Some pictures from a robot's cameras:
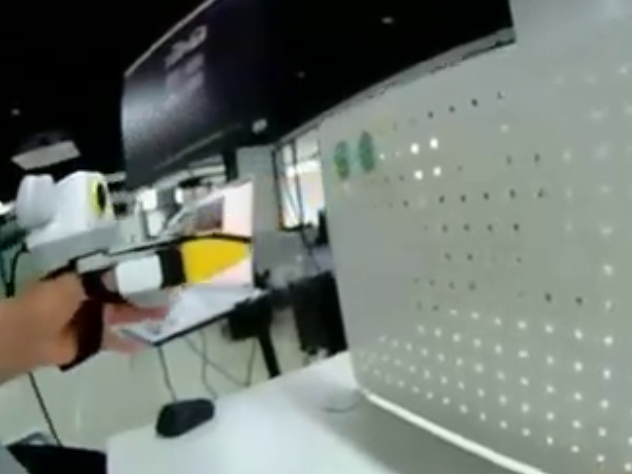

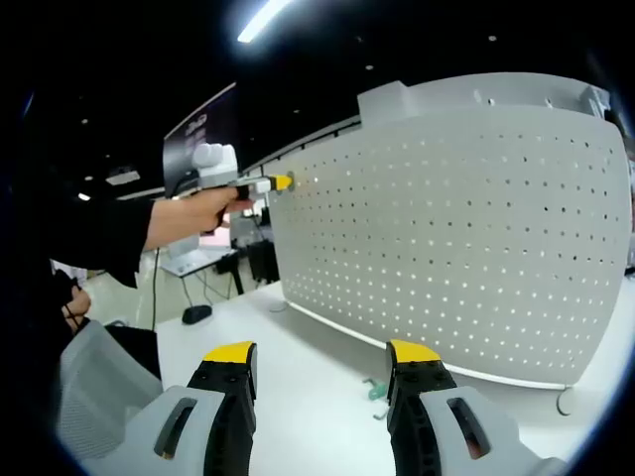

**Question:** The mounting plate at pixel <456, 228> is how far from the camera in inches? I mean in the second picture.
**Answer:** 8.5 inches

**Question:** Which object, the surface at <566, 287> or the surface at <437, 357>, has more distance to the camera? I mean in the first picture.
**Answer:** the surface at <437, 357>

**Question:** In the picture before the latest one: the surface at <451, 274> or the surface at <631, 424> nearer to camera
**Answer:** the surface at <631, 424>

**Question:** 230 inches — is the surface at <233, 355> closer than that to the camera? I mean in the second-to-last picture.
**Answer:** yes

